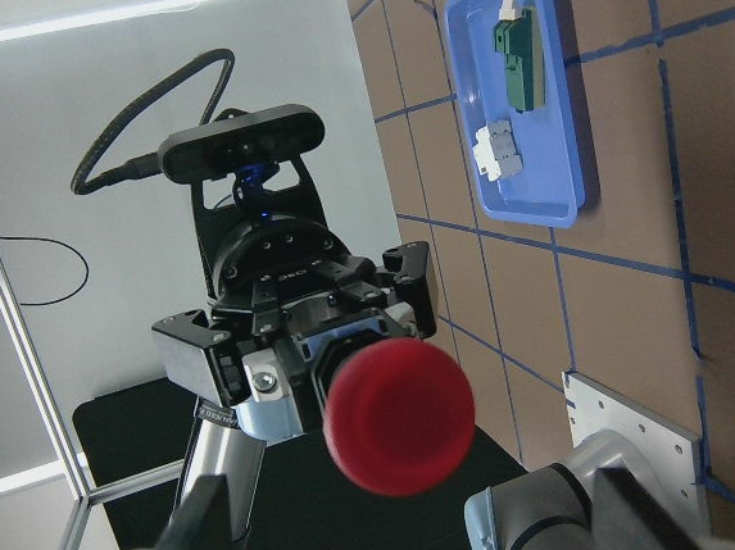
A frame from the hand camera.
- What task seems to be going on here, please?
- A robot arm seems to be holding up a round object in its gripper, perhaps to show it or hand it over.
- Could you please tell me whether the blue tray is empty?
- No, there are objects in the blue tray.
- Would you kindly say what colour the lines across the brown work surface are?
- Dark blue
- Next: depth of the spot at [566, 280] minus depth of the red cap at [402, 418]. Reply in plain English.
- The spot at [566, 280] is 0.69 meters farther back.
